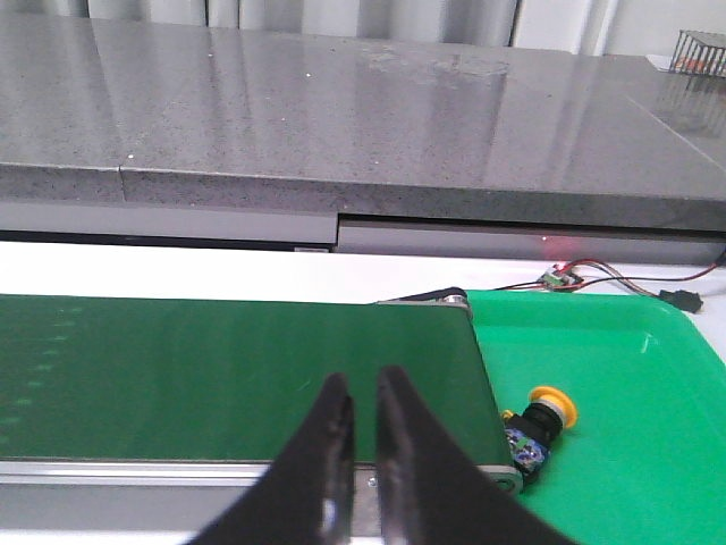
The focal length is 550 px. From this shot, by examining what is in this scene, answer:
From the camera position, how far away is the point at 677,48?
111.4 cm

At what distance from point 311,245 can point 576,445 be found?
35.5cm

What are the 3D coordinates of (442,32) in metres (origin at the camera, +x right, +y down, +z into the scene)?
(0.156, -0.471, 1.152)

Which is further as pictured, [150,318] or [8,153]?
[8,153]

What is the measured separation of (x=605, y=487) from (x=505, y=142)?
0.439m

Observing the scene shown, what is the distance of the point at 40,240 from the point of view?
635mm

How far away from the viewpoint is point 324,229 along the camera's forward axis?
0.641m

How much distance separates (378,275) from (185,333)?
0.812ft

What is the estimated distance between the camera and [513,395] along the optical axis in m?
0.480

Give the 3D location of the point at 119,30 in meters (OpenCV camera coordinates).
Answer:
(-0.462, -0.430, 1.046)

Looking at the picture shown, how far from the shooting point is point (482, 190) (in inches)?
23.49

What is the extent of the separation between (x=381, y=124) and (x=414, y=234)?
0.179 m

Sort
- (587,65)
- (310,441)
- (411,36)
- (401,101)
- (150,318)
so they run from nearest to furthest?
1. (310,441)
2. (150,318)
3. (401,101)
4. (587,65)
5. (411,36)

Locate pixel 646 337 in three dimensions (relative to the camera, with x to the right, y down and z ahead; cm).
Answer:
(27.3, 7.5, 54.7)

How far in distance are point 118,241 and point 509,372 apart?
0.452m

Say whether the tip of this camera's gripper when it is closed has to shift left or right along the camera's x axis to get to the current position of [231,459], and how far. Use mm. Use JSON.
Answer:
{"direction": "left", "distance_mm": 82}

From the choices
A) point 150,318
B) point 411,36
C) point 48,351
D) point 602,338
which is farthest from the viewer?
point 411,36

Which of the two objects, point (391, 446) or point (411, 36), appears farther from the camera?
point (411, 36)

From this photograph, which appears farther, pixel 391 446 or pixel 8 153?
pixel 8 153

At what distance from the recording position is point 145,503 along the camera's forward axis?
386mm

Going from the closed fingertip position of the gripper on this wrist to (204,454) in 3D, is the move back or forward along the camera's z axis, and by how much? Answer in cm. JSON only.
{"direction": "forward", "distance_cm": 21.8}

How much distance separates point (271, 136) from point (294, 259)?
6.28 inches

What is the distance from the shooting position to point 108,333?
41.5 cm

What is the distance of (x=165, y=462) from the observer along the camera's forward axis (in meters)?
0.333

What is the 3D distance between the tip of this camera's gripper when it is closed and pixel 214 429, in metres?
0.263

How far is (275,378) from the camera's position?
388 mm

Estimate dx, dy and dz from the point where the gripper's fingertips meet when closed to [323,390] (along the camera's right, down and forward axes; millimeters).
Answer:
(-8, -9, -17)
